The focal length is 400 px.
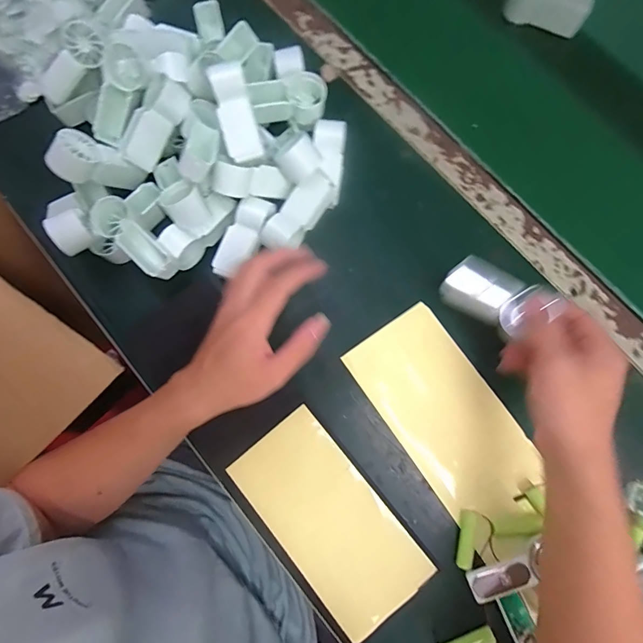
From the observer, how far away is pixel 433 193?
46.4cm

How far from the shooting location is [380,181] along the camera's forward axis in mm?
463

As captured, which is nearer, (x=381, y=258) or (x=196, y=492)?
(x=381, y=258)

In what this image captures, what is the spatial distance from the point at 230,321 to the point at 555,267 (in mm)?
355

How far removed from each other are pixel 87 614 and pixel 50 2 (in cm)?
63.1

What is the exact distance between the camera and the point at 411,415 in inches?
16.21

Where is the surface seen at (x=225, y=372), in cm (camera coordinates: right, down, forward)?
(-8.0, 4.3, 33.2)

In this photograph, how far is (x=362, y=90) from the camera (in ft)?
1.57

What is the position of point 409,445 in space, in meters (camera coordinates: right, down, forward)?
(0.089, 0.126, 0.405)

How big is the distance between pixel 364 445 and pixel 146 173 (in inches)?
14.81

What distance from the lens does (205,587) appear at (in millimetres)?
357

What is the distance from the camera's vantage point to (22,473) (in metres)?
0.37

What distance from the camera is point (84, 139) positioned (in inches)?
15.43

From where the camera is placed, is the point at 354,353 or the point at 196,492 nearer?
the point at 354,353

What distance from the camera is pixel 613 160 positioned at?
0.51 metres

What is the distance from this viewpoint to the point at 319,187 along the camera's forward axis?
1.318ft

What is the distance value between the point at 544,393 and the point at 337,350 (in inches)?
7.63

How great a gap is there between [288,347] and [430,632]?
29.7 centimetres

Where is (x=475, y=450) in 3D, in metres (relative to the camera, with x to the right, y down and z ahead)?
(0.155, 0.130, 0.402)

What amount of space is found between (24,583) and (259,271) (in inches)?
10.42

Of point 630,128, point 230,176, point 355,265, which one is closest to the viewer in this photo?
point 230,176

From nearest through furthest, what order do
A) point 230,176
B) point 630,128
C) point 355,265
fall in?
point 230,176 < point 355,265 < point 630,128

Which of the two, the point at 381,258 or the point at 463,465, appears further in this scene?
the point at 381,258
